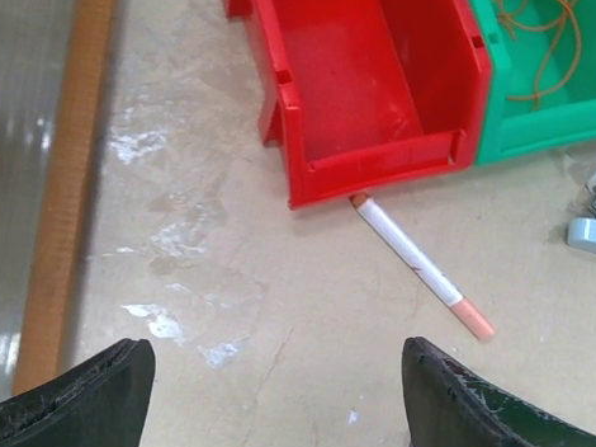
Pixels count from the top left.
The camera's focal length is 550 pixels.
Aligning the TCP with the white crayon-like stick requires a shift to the right.
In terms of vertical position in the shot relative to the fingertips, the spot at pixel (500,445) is further down.
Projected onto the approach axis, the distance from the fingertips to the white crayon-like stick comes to 16.8 cm.
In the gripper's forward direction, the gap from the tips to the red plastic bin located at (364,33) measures 28.6 cm.
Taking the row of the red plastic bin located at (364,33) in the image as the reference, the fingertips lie below it.
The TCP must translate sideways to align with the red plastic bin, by 5.0 cm right.
